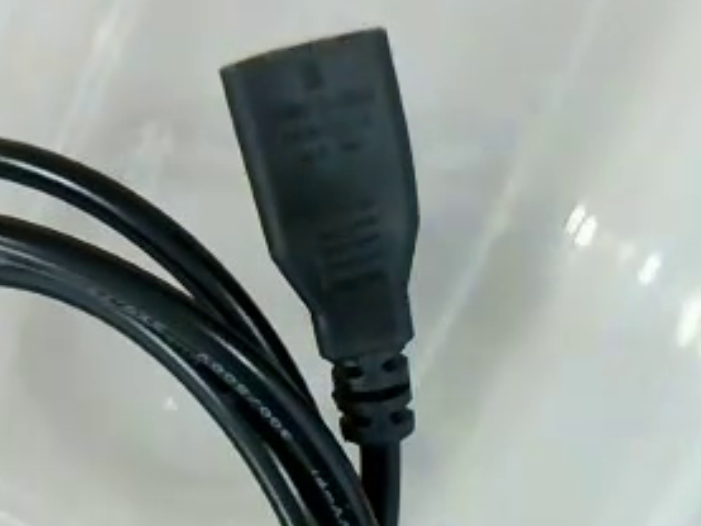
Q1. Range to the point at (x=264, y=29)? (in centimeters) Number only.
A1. 24

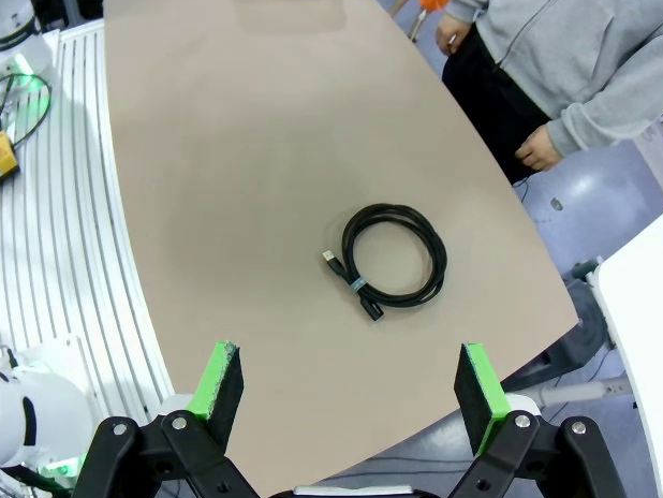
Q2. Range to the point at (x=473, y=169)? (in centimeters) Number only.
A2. 62

